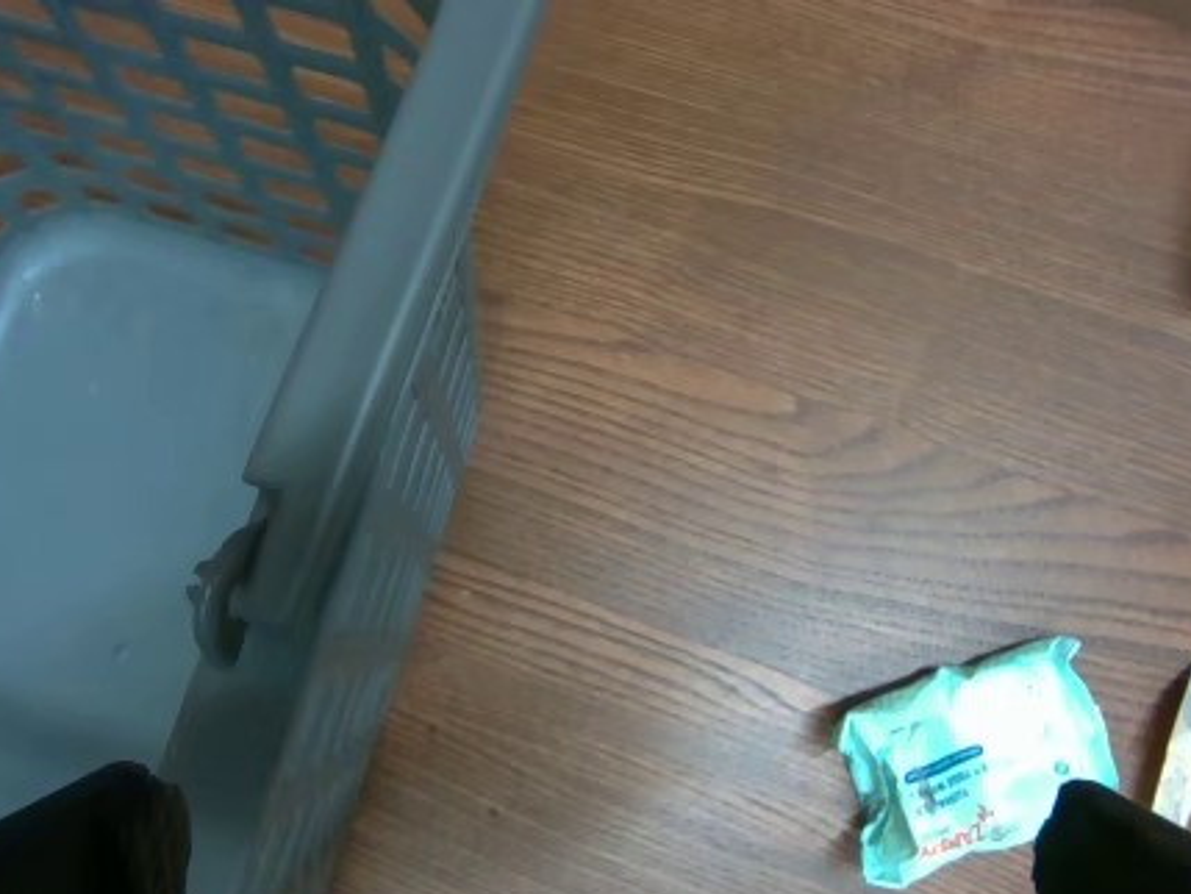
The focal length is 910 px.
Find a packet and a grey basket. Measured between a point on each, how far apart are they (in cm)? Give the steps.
Packet: at (967, 748), depth ≈ 36.6 cm
Grey basket: at (90, 212), depth ≈ 39.7 cm
Offset in the image plane ≈ 44.0 cm
Depth offset = 39.7 - 36.6 = 3.1 cm
Distance = sqrt(offset in the image plane^2 + depth offset^2) = sqrt(44.0^2 + 3.1^2) = 44.1 cm
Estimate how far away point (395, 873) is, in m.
0.38
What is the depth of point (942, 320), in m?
0.42
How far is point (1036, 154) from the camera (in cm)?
43.8
